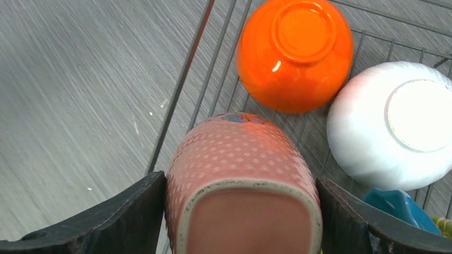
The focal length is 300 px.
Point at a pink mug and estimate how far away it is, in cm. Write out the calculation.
Position in the image: (245, 215)
Endpoints: (166, 219), (319, 205)
Size in the image = sqrt((319 - 166)^2 + (219 - 205)^2) = 154 px
True size ≈ 5.7 cm
Distance = focal length * true size / size in the image = 300 * 5.7 / 154 = 11.1 cm
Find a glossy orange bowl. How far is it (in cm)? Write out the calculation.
Position in the image: (294, 52)
Endpoints: (240, 38), (350, 66)
Size in the image = sqrt((350 - 240)^2 + (66 - 38)^2) = 114 px
True size ≈ 9.8 cm
Distance = focal length * true size / size in the image = 300 * 9.8 / 114 = 25.8 cm
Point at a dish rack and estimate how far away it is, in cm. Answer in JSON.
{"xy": [222, 97], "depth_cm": 31.9}
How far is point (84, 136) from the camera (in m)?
0.321
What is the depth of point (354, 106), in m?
0.246
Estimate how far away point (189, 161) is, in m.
0.123
